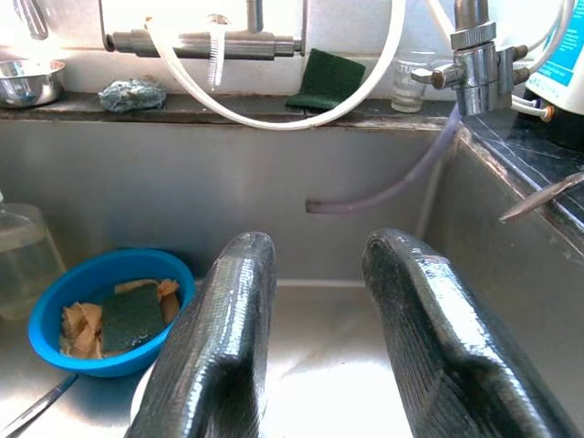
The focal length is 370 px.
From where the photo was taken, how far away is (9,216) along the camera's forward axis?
0.364 meters

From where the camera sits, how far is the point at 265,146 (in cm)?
37.4

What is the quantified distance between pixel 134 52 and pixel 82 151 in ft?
0.397

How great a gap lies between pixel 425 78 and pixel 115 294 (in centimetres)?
39.7

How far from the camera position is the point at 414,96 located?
366mm

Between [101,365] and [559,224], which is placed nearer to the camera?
[559,224]

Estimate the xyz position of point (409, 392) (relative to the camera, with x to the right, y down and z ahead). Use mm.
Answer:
(23, 36, 72)

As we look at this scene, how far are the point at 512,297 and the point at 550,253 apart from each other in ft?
0.174

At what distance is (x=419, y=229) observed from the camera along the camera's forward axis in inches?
16.60

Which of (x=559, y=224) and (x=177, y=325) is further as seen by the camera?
(x=559, y=224)

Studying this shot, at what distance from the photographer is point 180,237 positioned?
0.438 m

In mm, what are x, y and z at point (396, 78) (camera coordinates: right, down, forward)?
(104, -140, 366)

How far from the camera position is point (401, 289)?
2.89 inches

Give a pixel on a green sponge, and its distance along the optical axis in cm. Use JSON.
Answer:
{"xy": [131, 318], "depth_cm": 39.4}

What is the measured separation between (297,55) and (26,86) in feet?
0.870

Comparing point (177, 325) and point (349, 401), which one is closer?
point (177, 325)

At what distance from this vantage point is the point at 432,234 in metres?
0.402

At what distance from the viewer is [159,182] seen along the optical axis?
0.397 meters
